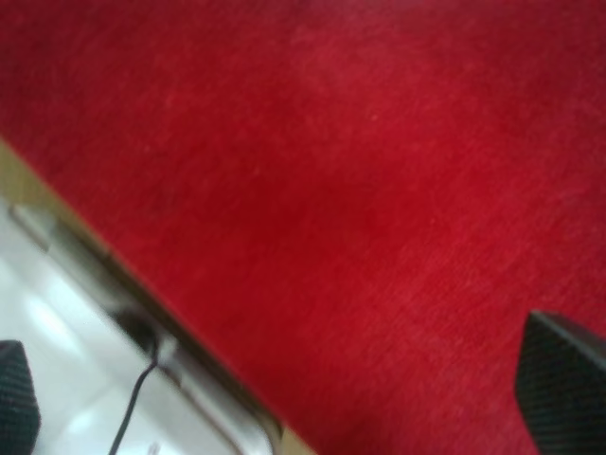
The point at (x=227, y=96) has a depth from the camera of 359 millimeters.
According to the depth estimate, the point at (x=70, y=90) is 366 millimeters from the camera.
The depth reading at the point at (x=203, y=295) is 335 millimeters.
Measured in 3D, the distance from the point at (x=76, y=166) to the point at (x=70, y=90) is 50 millimeters.
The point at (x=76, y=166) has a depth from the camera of 356 millimeters.
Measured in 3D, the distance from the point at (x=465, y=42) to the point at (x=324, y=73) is 87 millimeters.
